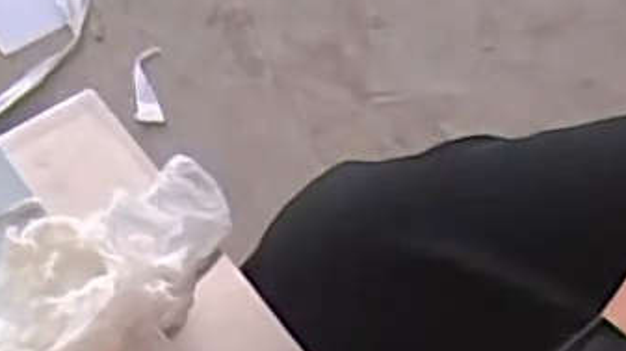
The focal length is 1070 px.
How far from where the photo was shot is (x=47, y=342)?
1.319 feet

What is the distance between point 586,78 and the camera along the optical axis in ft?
3.564

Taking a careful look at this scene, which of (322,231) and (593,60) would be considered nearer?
(322,231)

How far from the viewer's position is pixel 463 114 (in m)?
1.088

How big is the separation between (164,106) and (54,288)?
2.199ft

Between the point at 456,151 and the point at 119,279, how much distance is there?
0.491 feet

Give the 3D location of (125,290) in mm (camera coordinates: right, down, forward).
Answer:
(-69, 42, 389)

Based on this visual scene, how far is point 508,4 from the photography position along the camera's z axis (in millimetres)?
1131

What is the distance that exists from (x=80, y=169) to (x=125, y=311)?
0.101 m

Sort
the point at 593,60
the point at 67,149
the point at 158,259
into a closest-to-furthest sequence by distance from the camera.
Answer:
the point at 158,259
the point at 67,149
the point at 593,60

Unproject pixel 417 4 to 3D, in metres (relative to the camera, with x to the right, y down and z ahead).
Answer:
(0.109, -0.180, 1.128)

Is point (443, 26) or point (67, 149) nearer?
point (67, 149)

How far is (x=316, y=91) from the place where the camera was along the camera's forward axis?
3.518 ft

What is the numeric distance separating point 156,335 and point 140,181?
0.293ft

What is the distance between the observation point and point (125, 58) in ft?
3.682

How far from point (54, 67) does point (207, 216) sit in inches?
27.27

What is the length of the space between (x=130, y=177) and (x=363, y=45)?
64.3cm

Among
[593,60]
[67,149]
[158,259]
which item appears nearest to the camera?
[158,259]

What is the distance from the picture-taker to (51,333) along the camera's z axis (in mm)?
402

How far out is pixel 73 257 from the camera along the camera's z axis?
0.420 m

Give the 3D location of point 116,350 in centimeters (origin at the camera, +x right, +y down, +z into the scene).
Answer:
(-7.4, 6.5, 39.5)

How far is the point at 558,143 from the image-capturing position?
1.476ft
